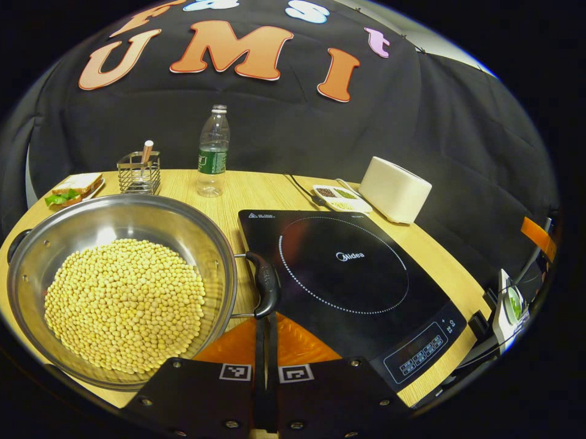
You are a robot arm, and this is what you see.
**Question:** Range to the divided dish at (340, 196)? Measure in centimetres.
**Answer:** Approximately 52 cm.

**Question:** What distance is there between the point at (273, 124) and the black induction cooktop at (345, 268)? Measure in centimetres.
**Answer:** Around 58 cm, point to point.

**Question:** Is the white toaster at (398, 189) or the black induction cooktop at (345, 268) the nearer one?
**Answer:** Looks like the black induction cooktop.

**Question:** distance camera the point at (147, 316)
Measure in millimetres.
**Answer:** About 129 mm.

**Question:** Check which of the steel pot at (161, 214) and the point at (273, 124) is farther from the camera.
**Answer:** I think the point at (273, 124).

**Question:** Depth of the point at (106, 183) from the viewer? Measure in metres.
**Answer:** Around 0.33 m.

